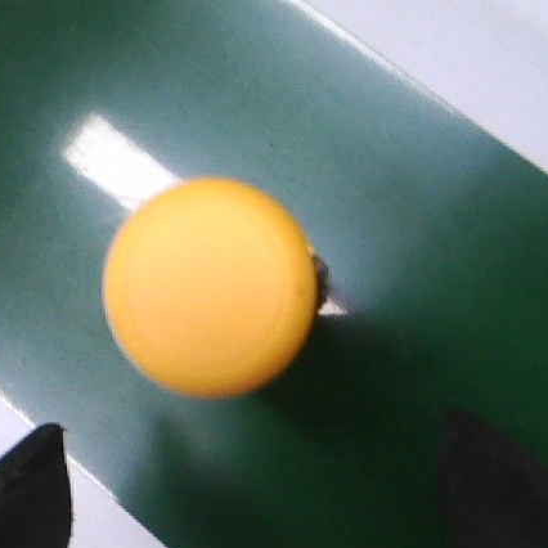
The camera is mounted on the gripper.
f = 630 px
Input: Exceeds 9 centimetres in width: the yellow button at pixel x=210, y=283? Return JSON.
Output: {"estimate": false}
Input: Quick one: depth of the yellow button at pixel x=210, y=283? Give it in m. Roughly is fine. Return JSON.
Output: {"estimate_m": 0.10}
